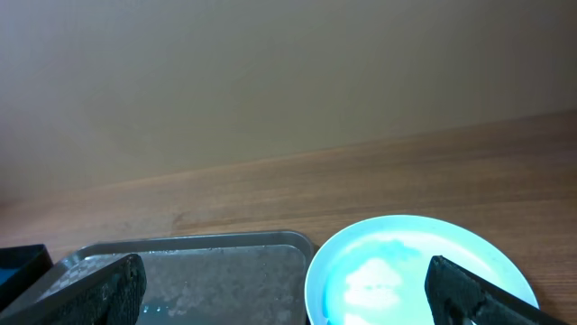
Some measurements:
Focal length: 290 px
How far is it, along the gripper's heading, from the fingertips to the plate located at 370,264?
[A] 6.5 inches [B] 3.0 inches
A
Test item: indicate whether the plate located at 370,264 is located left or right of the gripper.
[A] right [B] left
A
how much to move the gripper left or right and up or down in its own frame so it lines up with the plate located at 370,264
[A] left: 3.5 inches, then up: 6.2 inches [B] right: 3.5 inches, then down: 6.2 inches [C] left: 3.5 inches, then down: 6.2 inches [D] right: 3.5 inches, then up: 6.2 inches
B
